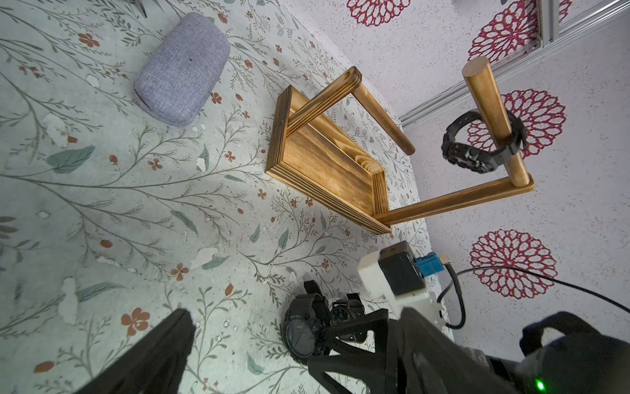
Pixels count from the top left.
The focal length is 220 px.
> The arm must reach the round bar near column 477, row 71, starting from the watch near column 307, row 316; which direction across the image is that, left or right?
Right
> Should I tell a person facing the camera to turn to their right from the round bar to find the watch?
Yes
